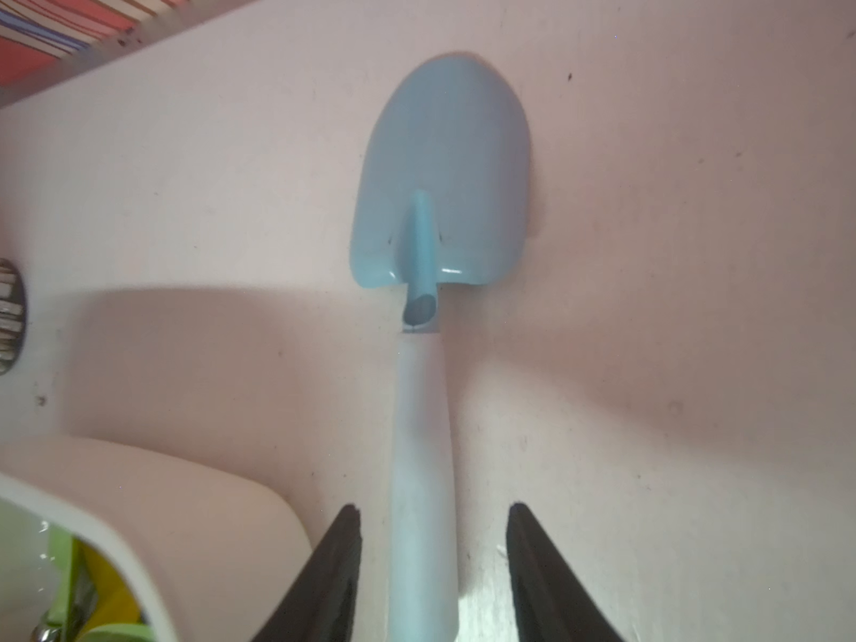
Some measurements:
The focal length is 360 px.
Question: how far till the fingertips are even with the light blue shovel at (443, 182)
Use a full sentence.
Answer: The along-axis distance from the fingertips to the light blue shovel at (443, 182) works out to 0.069 m.

Question: Side offset from my fingertips to the light blue shovel at (443, 182)? Use a full sentence.
Answer: The side-to-side move that centers the gripper on the light blue shovel at (443, 182) is 0.002 m right.

Question: Would you say the end effector should go up or down, in its camera view, to point directly at the light blue shovel at (443, 182)? Use a full sentence.
Answer: In my own camera frame, to point at the light blue shovel at (443, 182) I have to go up.

